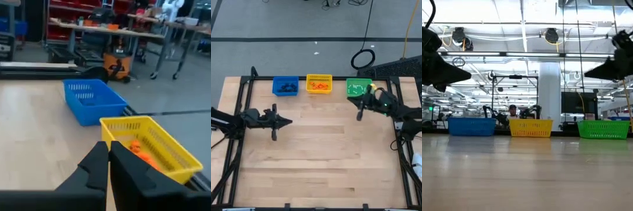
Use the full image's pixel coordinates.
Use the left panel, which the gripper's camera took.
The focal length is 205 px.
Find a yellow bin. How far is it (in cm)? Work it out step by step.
Pixel: (171, 151)
Edges: (99, 119), (202, 167)
Apparent size = sqrt((202 - 99)**2 + (167 - 119)**2) = 114 px
Real size ~ 18.4 cm
Distance = focal length * real size / apparent size = 205 * 18.4 / 114 = 33.1 cm
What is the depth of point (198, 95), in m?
3.307
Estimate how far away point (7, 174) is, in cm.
31.3
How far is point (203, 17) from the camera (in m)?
4.173
